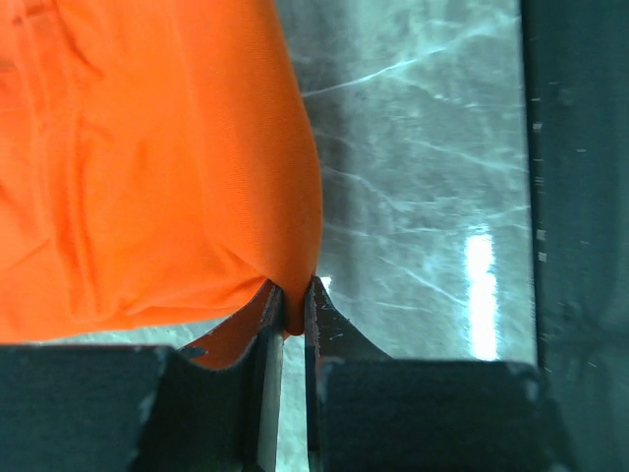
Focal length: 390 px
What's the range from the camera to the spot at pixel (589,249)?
about 18.5 centimetres

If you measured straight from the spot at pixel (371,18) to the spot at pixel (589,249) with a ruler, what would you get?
about 15.8 centimetres

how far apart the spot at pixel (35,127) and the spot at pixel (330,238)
about 18.4 centimetres

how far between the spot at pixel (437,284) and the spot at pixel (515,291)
about 3.8 centimetres

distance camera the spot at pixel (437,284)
about 20.3 centimetres

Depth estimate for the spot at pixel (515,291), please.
about 19.5 centimetres

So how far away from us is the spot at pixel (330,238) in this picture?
about 21.2 centimetres

